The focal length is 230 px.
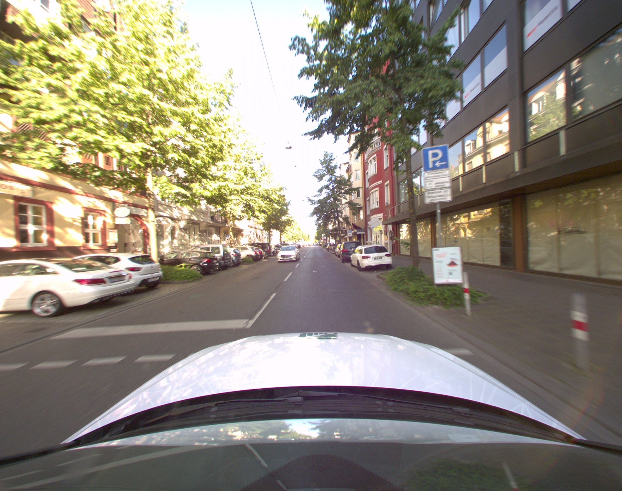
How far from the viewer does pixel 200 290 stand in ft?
28.6

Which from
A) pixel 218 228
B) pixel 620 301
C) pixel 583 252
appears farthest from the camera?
pixel 218 228

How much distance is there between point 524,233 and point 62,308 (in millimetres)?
13886

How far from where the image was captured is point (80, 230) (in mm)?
12471

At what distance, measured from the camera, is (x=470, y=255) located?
11174mm

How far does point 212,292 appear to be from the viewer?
8.17 metres

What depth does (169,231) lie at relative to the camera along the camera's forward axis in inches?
783

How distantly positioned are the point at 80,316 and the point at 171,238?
1706 centimetres

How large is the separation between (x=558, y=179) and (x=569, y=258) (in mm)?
2364

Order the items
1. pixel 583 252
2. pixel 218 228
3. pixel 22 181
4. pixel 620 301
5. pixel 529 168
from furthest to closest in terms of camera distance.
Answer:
1. pixel 218 228
2. pixel 22 181
3. pixel 529 168
4. pixel 583 252
5. pixel 620 301

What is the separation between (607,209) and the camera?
5.88m

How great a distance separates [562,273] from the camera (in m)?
6.98

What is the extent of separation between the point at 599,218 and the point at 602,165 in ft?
5.92

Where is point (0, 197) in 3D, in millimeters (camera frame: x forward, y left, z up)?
(9275, 12564, 1838)

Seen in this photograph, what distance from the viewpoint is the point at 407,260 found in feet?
50.4

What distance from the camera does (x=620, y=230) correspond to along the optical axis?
5.65m

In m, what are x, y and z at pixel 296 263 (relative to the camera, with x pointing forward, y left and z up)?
(18.71, 1.53, -1.56)

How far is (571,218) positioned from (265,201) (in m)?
20.8

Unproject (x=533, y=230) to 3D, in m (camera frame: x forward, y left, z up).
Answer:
(7.90, -7.40, 0.44)

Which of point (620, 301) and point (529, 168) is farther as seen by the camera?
point (529, 168)

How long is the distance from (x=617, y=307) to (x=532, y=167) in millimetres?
5292

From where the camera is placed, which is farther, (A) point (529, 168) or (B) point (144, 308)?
(A) point (529, 168)

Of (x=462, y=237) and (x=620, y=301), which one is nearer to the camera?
(x=620, y=301)
